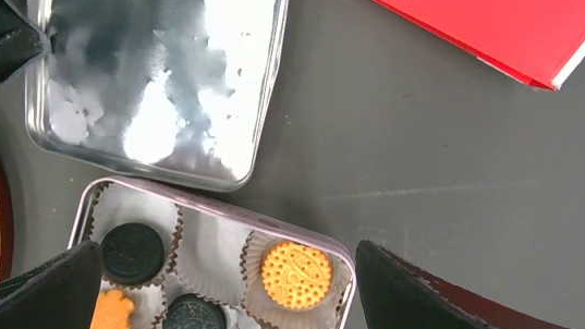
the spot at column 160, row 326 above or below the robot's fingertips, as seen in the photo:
below
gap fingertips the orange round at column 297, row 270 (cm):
14.6
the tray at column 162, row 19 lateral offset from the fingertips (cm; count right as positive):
-5.0
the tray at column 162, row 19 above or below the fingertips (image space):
above
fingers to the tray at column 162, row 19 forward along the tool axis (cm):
21.2
